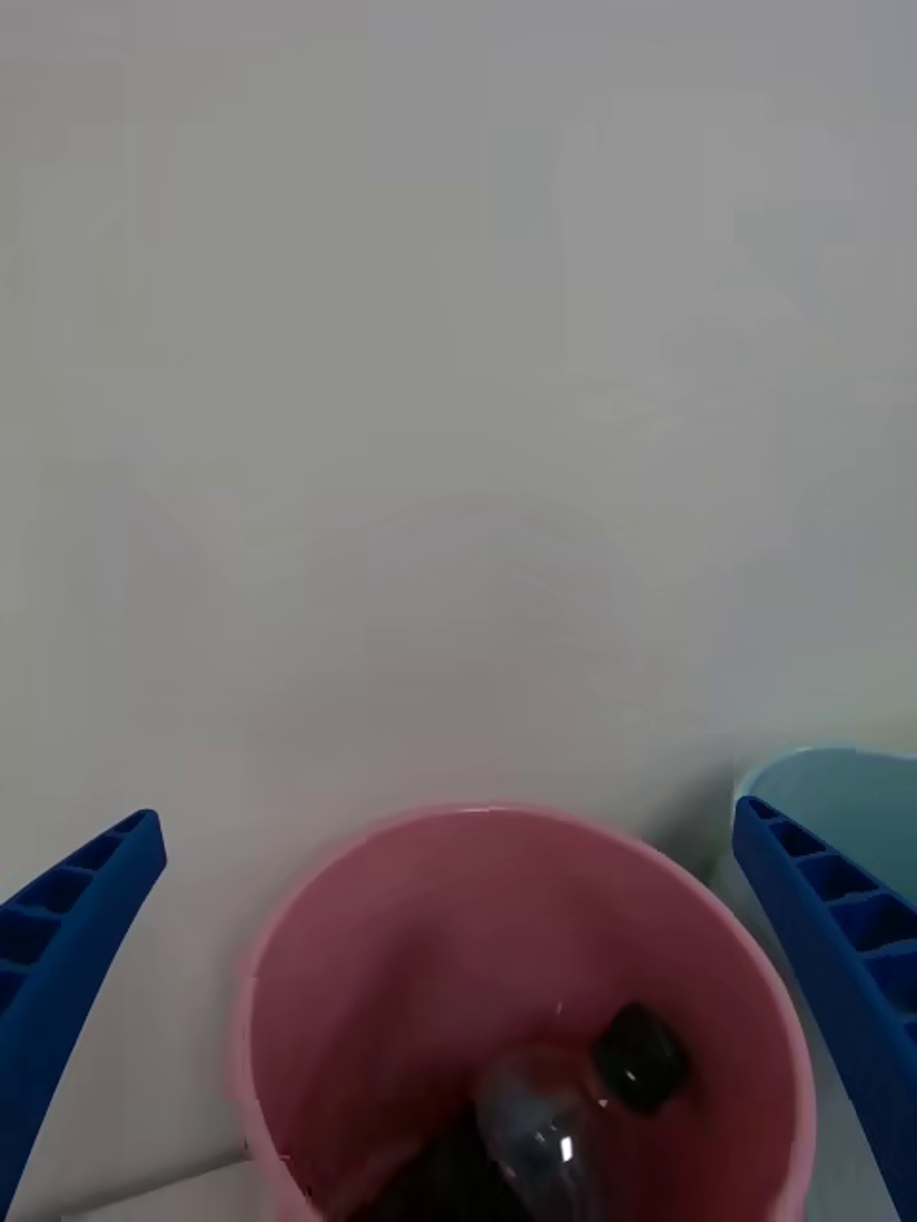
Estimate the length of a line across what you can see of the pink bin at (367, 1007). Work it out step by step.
Real span: about 16.2 cm
Opposite edges: (235, 1014), (793, 1014)
Span in pixels = 793 - 235 = 558 px
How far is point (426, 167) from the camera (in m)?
0.202
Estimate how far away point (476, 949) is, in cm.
30.4
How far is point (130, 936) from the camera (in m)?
0.289
